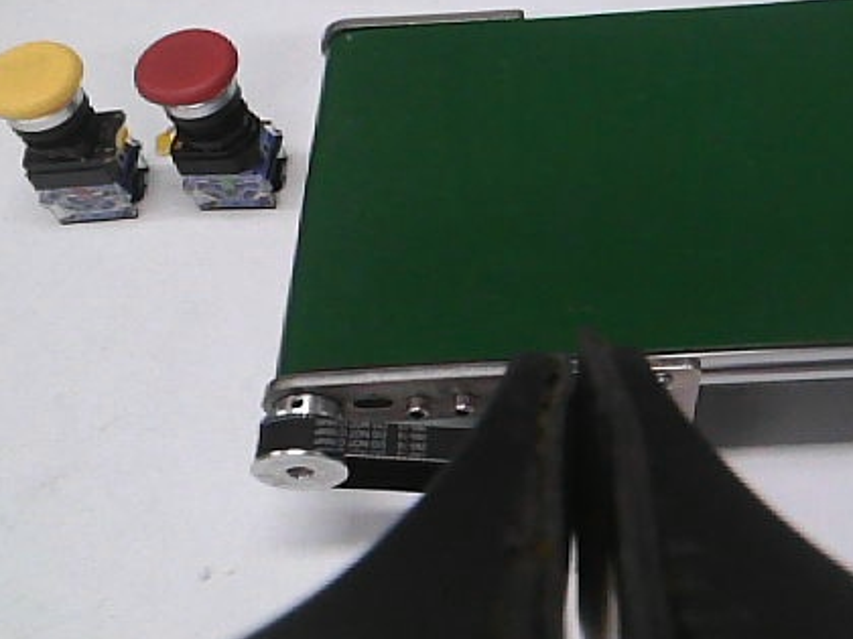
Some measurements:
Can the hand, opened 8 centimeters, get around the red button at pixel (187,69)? yes
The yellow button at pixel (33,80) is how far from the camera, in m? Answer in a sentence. The distance between the lens and the yellow button at pixel (33,80) is 0.374 meters.
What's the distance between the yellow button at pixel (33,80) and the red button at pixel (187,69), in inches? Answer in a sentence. The yellow button at pixel (33,80) and the red button at pixel (187,69) sit about 2.2 inches from each other.
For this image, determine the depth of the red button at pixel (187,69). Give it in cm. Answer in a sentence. The red button at pixel (187,69) lies at roughly 37.5 centimeters from the camera.
